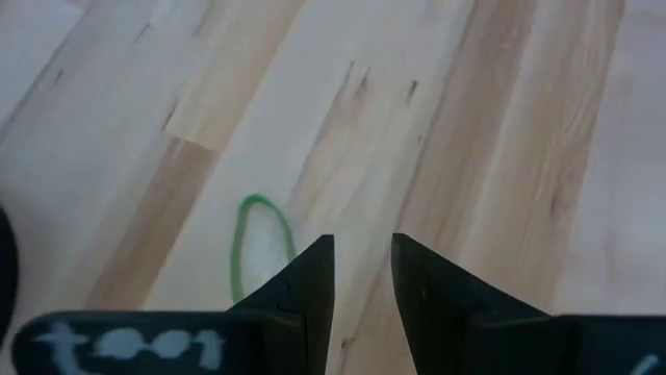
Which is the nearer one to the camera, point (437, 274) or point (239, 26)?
point (437, 274)

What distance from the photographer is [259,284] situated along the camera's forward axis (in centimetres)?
15.9

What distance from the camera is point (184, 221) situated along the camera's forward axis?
170 mm

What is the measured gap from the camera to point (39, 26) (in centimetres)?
21.2

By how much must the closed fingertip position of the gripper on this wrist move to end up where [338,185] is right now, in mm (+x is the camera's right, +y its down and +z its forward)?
(-8, -22, 61)

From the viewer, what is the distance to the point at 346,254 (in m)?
0.161

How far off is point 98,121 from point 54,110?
29 millimetres

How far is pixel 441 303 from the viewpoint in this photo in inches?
2.73

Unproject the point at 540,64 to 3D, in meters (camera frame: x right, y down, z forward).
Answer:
(0.112, -0.069, 0.182)

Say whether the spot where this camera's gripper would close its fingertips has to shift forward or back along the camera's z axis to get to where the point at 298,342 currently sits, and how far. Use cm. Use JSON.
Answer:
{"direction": "back", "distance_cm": 6.0}

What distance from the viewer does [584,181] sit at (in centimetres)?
16.3

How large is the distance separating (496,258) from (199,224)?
0.145m

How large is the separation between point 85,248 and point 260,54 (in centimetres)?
13.9

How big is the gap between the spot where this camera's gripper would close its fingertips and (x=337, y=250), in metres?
0.054

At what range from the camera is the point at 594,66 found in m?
0.180

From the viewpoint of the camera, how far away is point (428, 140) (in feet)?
0.571

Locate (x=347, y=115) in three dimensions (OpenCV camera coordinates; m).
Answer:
(0.006, -0.041, 0.181)

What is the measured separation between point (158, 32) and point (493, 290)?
228mm

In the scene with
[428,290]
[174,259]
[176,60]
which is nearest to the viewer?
[428,290]

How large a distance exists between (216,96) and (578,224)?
0.196 meters

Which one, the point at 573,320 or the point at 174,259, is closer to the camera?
the point at 573,320

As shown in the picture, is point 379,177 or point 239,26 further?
point 239,26

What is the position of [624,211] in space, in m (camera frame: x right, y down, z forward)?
(0.137, 0.010, 0.158)

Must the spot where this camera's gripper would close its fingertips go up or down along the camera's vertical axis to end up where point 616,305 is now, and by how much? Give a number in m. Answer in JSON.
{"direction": "down", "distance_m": 0.031}

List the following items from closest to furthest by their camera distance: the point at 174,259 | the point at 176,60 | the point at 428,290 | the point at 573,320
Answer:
the point at 573,320 → the point at 428,290 → the point at 174,259 → the point at 176,60

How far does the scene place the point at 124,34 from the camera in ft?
0.676

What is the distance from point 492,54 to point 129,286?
225 mm
